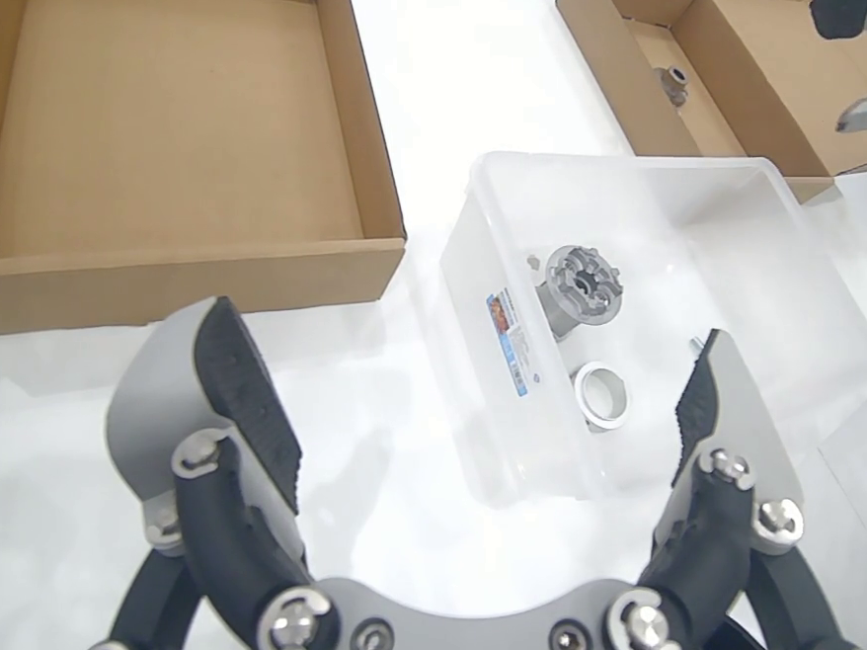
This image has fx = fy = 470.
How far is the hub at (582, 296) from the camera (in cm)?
31.3
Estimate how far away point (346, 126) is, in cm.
34.0
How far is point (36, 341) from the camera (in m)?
0.237
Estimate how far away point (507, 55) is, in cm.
46.6
